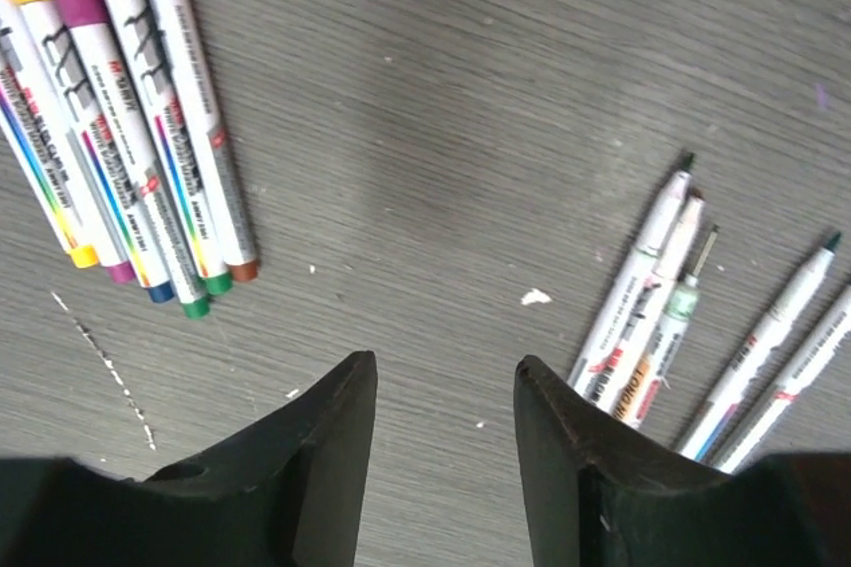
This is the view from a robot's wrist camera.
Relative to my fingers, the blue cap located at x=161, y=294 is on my left.
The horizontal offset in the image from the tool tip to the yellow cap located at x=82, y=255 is 12.6cm to the left.
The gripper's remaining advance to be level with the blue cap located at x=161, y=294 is 5.3cm.
